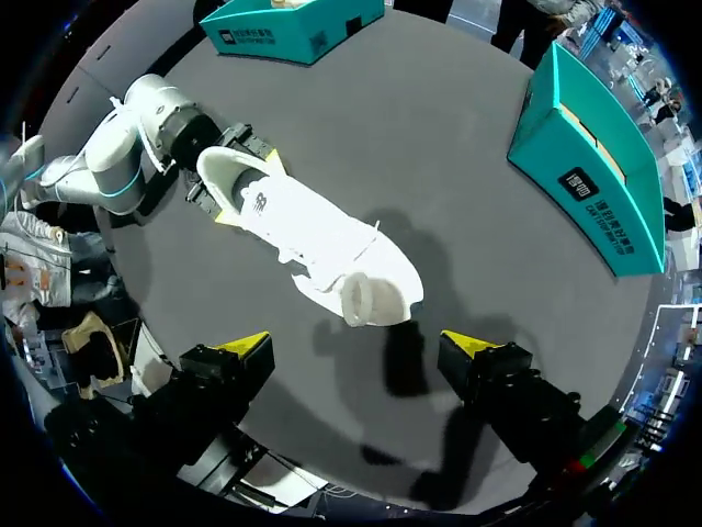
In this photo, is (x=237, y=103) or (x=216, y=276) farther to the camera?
(x=237, y=103)

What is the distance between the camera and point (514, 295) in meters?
0.267

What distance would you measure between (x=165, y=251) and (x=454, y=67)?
65.4 cm

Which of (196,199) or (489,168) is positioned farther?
(489,168)

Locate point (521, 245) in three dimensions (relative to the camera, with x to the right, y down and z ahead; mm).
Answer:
(239, -10, 274)

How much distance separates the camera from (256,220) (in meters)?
0.212

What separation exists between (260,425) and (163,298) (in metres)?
0.279

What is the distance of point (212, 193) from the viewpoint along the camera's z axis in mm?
233

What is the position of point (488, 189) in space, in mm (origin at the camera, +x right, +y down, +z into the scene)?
(191, -91, 287)

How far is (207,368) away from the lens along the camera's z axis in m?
0.062

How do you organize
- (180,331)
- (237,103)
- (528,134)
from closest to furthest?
(528,134)
(180,331)
(237,103)

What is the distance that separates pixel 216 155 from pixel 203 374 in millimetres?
229

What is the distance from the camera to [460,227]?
0.285 meters

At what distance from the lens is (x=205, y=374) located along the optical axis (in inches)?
2.44

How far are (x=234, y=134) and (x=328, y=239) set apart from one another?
0.202 meters

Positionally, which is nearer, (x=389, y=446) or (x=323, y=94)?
(x=389, y=446)

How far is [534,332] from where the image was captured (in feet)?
0.841

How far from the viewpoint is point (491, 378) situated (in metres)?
0.062

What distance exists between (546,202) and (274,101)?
49.6 cm

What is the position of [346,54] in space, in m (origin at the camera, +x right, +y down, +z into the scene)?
(-0.019, -0.397, 0.341)

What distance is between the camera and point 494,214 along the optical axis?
0.283 m

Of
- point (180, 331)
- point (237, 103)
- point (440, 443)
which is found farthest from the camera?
point (237, 103)

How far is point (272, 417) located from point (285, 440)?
0.161 ft
